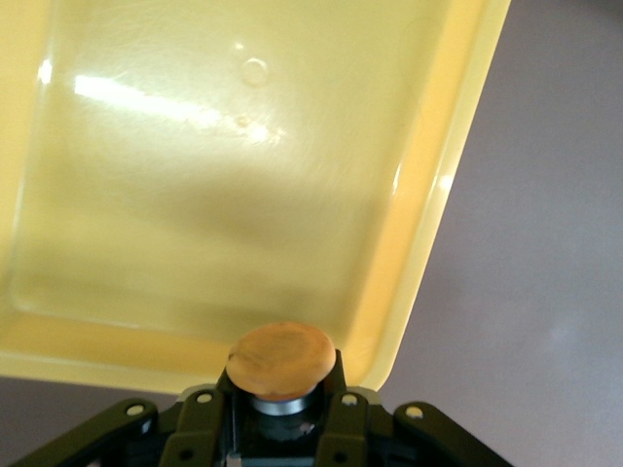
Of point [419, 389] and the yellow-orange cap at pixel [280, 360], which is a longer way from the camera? Point [419, 389]
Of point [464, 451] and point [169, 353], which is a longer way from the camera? Point [169, 353]
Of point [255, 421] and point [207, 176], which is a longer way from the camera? Point [207, 176]
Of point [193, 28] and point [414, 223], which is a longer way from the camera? Point [414, 223]
